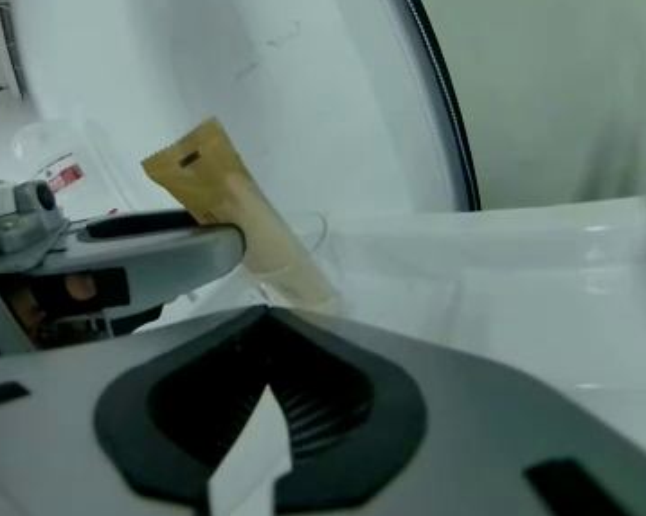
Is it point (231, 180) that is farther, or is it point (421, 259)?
point (421, 259)

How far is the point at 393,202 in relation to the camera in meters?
0.25

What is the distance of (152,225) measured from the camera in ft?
0.48

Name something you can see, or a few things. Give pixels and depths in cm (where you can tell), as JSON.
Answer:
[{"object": "wrapper", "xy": [220, 193], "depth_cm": 12.7}, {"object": "cup", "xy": [312, 243]}]

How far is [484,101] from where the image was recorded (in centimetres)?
25.4

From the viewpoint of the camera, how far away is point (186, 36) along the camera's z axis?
224mm

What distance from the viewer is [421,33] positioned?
23.8cm

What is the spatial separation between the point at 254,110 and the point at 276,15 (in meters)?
0.11

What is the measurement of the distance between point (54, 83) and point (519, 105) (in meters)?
1.62

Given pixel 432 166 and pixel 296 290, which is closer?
pixel 296 290

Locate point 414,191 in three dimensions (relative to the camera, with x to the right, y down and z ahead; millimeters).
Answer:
(84, -57, 240)

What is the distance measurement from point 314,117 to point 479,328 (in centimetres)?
21.7

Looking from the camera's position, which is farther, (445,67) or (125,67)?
(125,67)

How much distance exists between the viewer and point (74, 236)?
117 millimetres

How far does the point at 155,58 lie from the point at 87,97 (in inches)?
22.10

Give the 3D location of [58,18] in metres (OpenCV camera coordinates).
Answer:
(-0.762, -0.635, 0.350)

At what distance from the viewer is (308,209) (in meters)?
0.32

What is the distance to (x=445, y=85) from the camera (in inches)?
10.66
